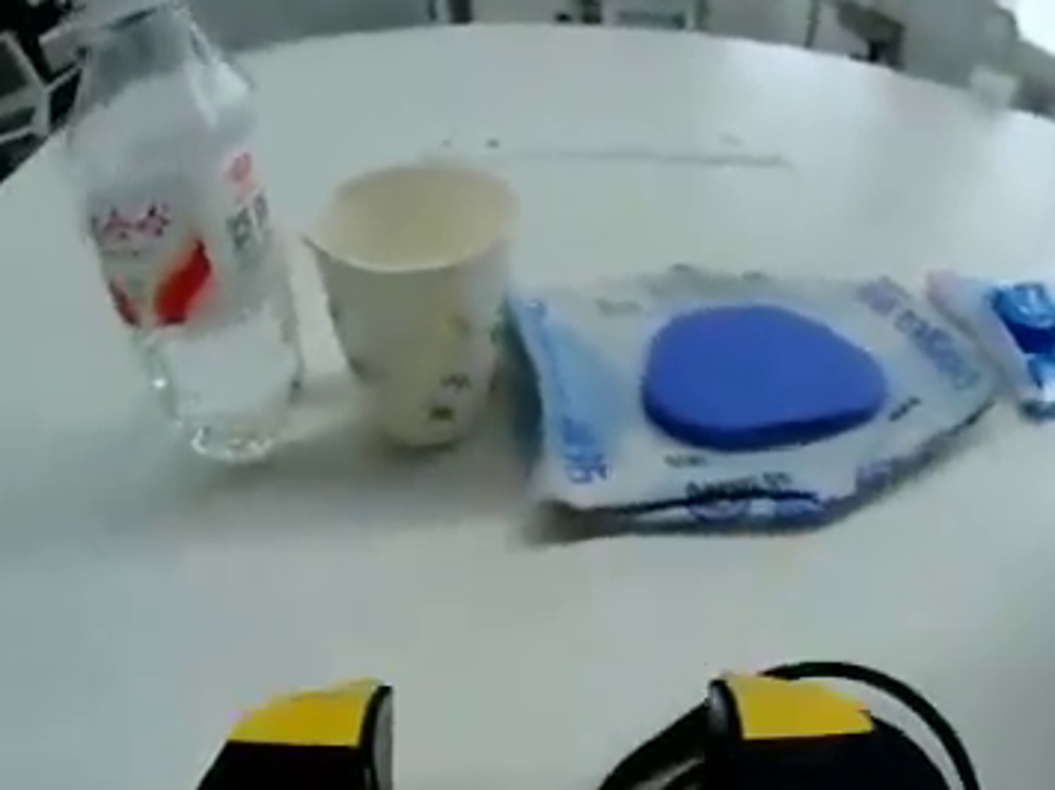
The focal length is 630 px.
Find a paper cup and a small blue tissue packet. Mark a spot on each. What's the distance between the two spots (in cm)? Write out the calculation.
Paper cup: pixel (411, 239), depth ≈ 21.3 cm
Small blue tissue packet: pixel (708, 399), depth ≈ 22.5 cm
Difference in the image plane ≈ 12.1 cm
Depth difference = 22.5 − 21.3 = 1.2 cm
Distance = √(difference in the image plane² + depth difference²) = √(12.1² + 1.2²) = 12.2 cm
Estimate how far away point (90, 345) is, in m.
0.260
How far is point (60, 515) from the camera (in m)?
0.189
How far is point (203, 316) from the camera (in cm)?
16.5
